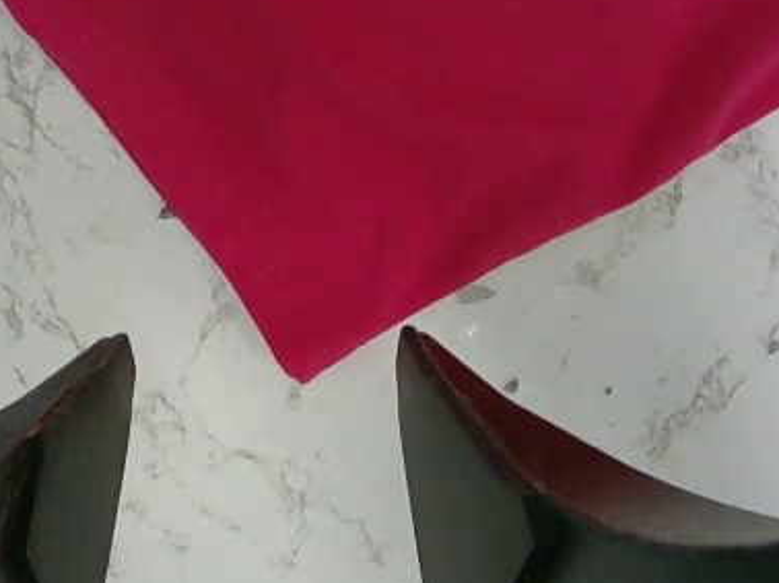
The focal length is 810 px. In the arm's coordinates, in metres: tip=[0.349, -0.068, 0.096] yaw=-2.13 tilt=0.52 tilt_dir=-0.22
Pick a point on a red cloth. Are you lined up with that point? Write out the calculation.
Red cloth: at (402, 13)
Where the gripper would land: (318, 208)
Offset right in the image ≈ 0.020 m
Offset up in the image ≈ 0.053 m
Image right, in the arm's axes = (cos(yaw), sin(yaw)) = (cos(-2.13), sin(-2.13)) = (-0.531, -0.848)
Image up, in the arm's axes = (-sin(yaw), cos(yaw)) = (0.848, -0.531)
Move = offset right * image right + offset up * image up = 0.020 * (-0.531, -0.848) + 0.053 * (0.848, -0.531) = (0.034, -0.045) m
Target = tip + move = (0.349, -0.068) + (0.034, -0.045) = (0.383, -0.113) m
Length of the move = sqrt(0.034^2 + (-0.045)^2) = 0.056 m
Lined up (within 0.02 m)? 0.056 >= 0.02, so no
